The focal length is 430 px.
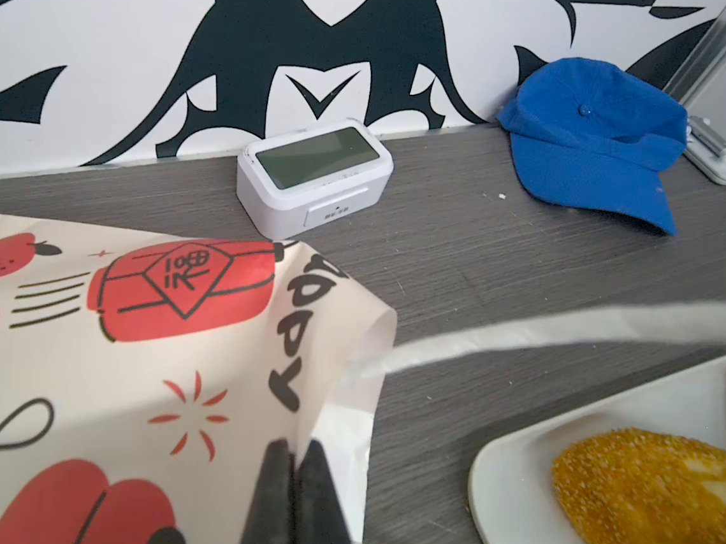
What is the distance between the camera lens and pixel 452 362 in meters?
0.343

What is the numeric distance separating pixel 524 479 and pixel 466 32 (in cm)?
41.7

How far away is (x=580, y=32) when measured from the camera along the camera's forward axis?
566 mm

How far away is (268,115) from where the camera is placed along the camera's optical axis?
0.444 metres

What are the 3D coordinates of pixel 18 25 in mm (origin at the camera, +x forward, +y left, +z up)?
(280, 273, 182)

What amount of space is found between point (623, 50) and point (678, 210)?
0.236m

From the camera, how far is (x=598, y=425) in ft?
1.104

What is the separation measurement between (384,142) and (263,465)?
0.446 meters

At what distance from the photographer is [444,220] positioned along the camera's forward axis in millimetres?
435

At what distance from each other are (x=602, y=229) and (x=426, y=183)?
181 mm

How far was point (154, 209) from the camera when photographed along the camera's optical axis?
0.349 m

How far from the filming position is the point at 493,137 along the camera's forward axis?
54.8cm

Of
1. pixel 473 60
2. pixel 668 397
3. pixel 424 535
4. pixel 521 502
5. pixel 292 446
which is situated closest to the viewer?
pixel 292 446

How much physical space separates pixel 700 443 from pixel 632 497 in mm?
59

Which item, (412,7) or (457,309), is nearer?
(457,309)

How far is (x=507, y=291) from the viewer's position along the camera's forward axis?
39.9cm

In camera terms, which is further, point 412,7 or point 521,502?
point 412,7

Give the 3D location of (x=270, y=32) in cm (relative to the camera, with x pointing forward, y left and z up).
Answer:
(38.1, 8.9, 21.5)

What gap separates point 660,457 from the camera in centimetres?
28.4

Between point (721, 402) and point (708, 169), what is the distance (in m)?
0.334

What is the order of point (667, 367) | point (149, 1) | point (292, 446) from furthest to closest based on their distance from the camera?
point (667, 367) > point (149, 1) > point (292, 446)

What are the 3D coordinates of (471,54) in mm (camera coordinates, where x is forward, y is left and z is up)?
(512, -124, 242)
